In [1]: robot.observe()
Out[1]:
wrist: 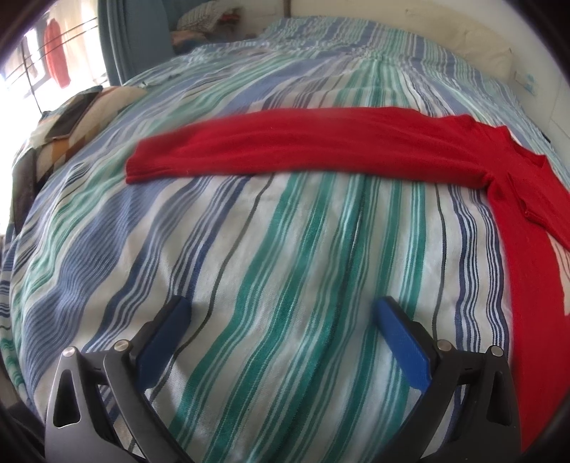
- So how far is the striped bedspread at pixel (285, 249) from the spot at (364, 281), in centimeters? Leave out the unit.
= 4.0
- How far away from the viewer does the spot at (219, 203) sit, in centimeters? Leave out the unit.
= 12.7
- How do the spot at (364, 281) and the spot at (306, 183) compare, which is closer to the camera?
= spot at (364, 281)
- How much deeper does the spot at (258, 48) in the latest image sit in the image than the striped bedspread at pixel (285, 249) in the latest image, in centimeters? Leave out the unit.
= 49.0
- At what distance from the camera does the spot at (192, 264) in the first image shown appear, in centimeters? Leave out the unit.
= 10.4
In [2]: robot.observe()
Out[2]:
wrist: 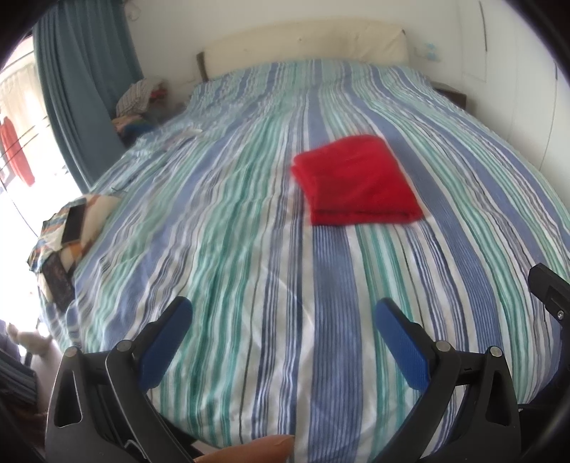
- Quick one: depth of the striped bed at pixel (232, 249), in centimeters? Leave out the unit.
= 32.5
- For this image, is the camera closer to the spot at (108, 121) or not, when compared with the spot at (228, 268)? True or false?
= False.
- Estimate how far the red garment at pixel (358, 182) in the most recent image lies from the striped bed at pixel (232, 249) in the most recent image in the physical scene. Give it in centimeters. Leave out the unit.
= 22.7
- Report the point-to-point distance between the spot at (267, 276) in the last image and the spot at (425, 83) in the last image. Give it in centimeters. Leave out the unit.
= 158.7
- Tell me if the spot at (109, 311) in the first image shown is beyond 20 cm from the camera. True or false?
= False.
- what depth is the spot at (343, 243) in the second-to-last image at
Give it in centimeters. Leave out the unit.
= 10.6
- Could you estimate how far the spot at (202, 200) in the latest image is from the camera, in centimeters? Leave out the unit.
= 43.3
